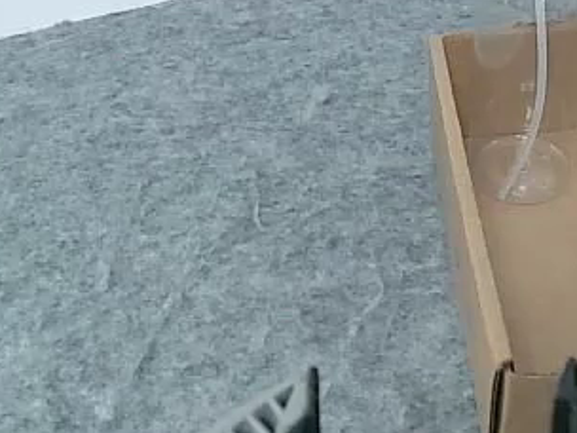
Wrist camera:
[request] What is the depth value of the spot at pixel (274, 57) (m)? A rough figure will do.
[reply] The camera is 0.45 meters from the spot at pixel (274, 57).
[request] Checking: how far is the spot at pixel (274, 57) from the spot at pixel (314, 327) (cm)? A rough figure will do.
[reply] Looks like 18 centimeters.
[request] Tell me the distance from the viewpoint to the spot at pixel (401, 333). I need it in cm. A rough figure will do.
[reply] 32 centimeters from the camera.
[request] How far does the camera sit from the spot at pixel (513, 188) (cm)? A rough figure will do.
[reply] 36 centimeters or so.
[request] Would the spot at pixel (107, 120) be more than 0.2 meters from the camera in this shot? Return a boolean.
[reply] true
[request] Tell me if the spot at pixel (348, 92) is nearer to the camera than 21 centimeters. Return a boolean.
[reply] false
